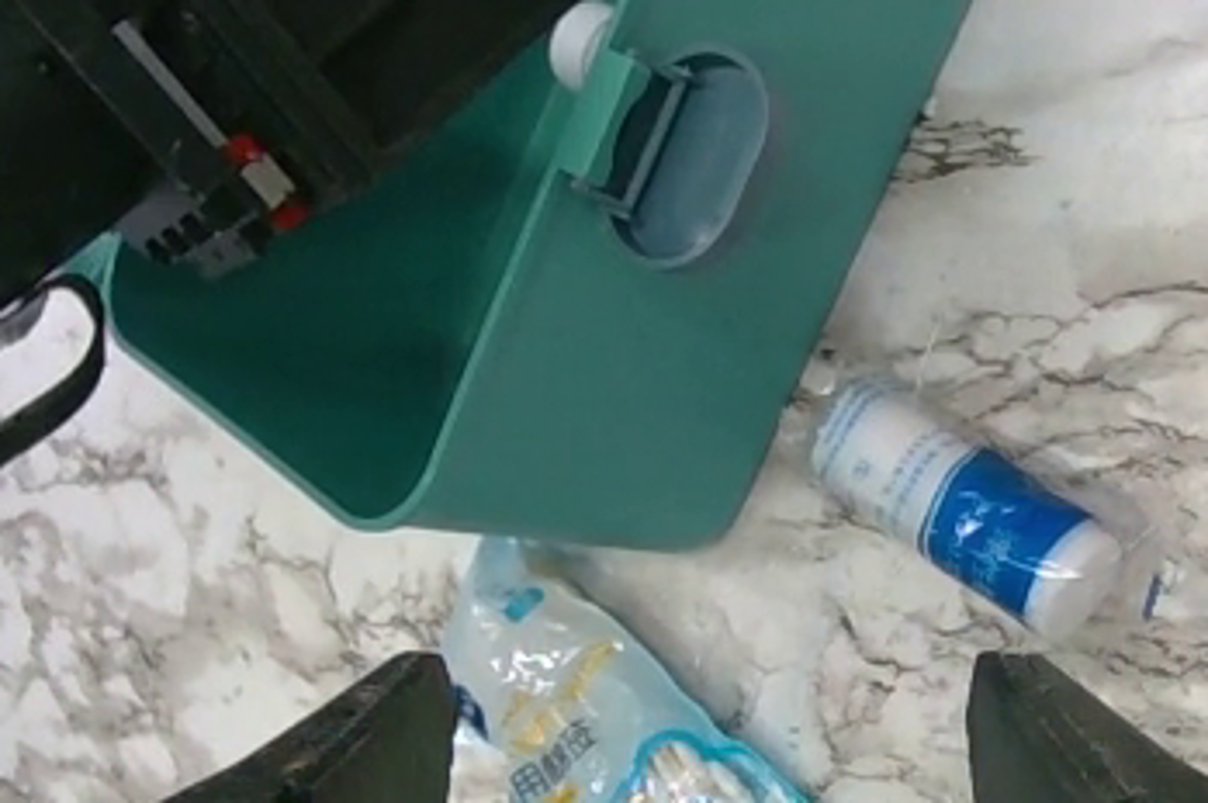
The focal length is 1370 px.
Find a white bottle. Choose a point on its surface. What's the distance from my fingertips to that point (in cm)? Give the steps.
Where the fingertips would meet: pixel (708, 679), depth ≈ 14.9 cm
White bottle: pixel (891, 462), depth ≈ 34.3 cm
Ahead = object depth - fingertip depth = 34.3 - 14.9 = 19.4 cm
Right of the fingertips ≈ 3.7 cm
Down from the fingertips ≈ -3.1 cm
Total distance = √(ahead² + right² + down²) = √(19.4² + 3.7² + (-3.1)²) = 20.0 cm
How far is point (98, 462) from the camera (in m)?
0.605
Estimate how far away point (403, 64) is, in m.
0.273
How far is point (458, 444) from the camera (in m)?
0.293
